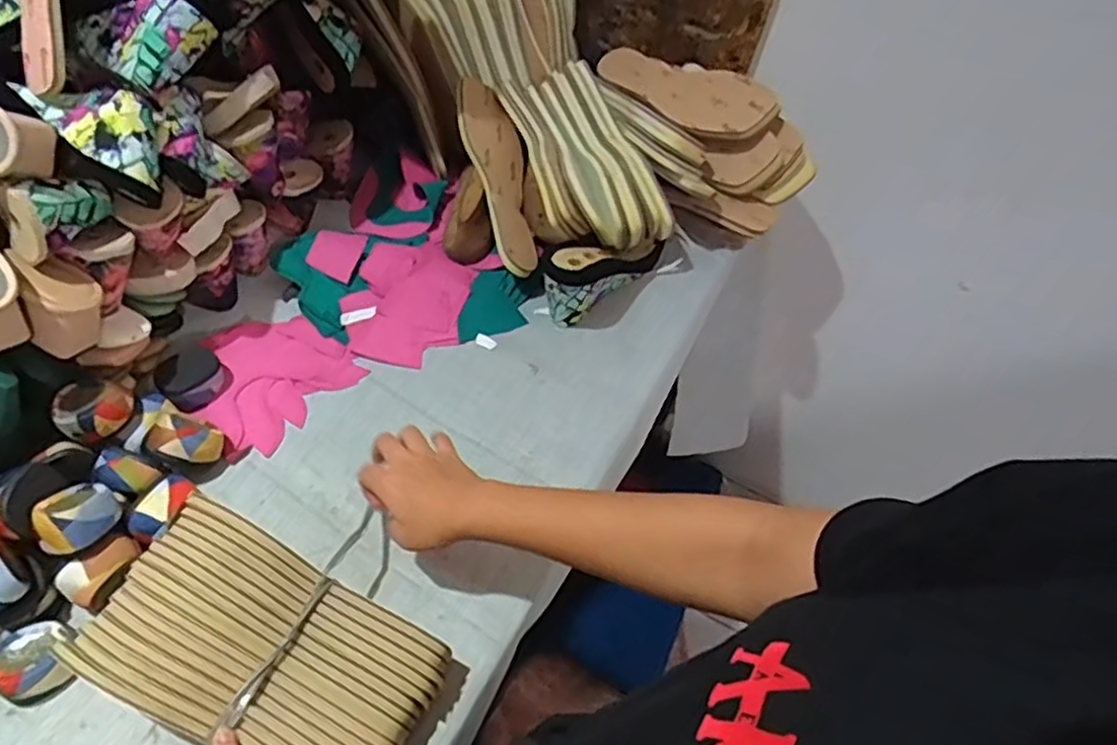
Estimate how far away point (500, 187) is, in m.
0.78
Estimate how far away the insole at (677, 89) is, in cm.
81.7
